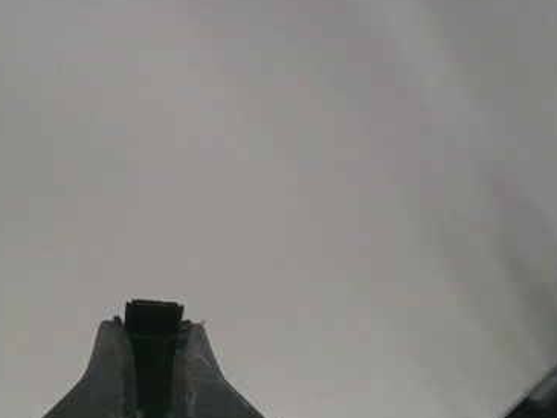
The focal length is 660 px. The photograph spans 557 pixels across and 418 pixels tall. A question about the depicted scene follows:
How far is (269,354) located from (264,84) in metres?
0.156

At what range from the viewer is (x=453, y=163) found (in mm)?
448

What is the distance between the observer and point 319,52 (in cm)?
41.7

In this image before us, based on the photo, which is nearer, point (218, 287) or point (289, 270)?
point (218, 287)

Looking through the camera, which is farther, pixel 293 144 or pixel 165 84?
pixel 293 144

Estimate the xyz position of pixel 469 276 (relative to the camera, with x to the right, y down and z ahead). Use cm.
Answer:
(11.6, 4.4, 43.2)

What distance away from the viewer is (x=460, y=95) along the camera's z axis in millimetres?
465

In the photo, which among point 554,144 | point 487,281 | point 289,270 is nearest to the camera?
point 289,270

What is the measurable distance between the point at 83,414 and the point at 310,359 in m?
0.284

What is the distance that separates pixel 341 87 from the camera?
419 millimetres

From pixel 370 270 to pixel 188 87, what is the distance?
0.149 meters

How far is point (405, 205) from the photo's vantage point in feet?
1.381

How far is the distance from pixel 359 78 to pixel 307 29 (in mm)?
44

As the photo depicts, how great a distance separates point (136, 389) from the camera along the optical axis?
0.324 feet

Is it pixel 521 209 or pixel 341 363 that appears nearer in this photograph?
pixel 341 363

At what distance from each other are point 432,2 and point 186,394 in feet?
1.399

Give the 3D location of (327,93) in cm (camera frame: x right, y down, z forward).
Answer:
(2.7, -6.9, 41.2)

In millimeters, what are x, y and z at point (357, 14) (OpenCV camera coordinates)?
(47, -122, 439)

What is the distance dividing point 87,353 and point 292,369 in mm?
113

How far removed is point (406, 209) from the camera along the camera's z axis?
0.420 metres

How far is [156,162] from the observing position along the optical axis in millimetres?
346

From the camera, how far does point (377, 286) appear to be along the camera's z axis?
39.7cm

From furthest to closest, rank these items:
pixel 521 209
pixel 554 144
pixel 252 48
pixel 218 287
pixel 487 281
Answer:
1. pixel 554 144
2. pixel 521 209
3. pixel 487 281
4. pixel 252 48
5. pixel 218 287
